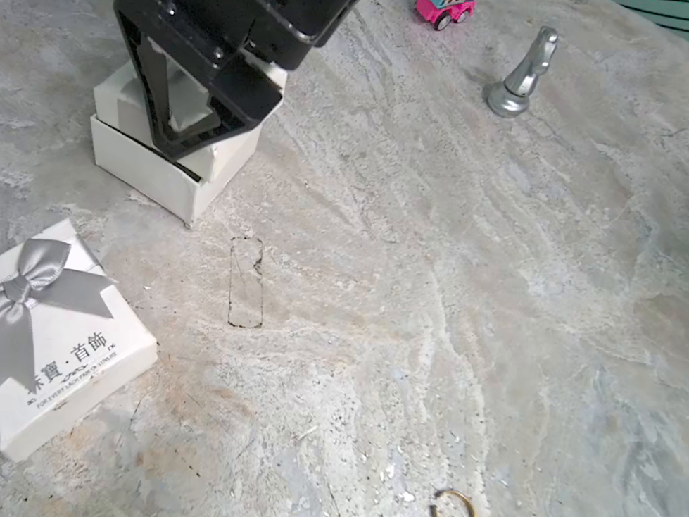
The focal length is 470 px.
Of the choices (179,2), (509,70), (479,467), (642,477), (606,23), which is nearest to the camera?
(179,2)

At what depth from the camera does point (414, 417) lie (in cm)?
25.7

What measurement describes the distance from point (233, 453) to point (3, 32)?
0.310 meters

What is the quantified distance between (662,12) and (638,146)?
23.6cm

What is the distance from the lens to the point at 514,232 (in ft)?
1.149

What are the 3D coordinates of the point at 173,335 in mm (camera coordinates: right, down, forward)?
(-88, 37, 231)

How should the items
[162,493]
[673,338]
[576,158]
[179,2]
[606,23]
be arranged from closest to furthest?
[179,2], [162,493], [673,338], [576,158], [606,23]

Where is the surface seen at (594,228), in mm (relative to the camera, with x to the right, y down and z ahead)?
(157, -16, 375)

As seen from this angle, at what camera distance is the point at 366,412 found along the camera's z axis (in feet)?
0.816

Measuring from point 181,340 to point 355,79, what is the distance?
237 millimetres

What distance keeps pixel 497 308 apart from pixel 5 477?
0.908ft

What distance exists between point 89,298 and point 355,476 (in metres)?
0.148

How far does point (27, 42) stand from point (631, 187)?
17.18 inches

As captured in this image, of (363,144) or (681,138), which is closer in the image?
(363,144)

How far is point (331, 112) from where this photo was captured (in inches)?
13.90

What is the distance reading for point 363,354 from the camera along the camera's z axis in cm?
26.5

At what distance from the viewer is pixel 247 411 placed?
0.741ft

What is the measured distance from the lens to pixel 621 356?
32.6 cm

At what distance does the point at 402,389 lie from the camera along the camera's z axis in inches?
10.36

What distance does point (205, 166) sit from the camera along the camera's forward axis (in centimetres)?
23.5

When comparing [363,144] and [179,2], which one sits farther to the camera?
[363,144]

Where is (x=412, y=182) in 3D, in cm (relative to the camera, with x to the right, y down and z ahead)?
(4.0, -4.6, 34.4)

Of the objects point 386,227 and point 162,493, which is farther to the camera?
point 386,227
